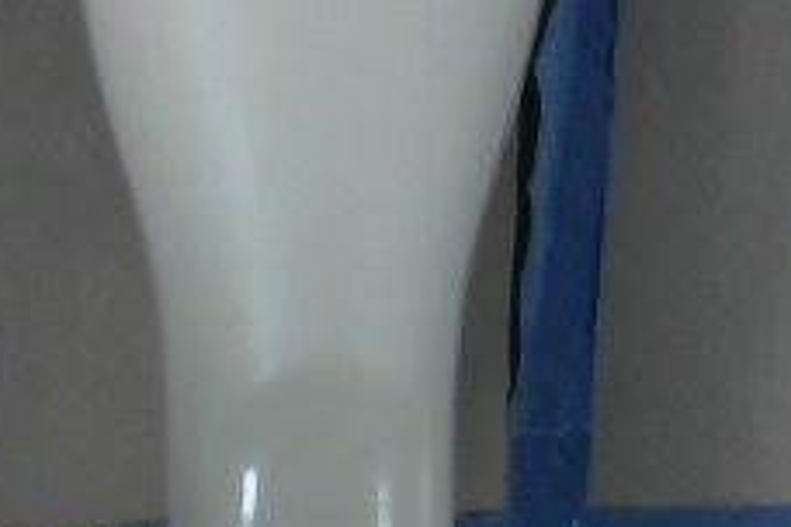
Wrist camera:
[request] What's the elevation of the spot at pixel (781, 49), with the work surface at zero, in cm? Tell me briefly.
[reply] It's 0.0 centimeters up.
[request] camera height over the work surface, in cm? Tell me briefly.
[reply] It's 17.7 centimeters up.
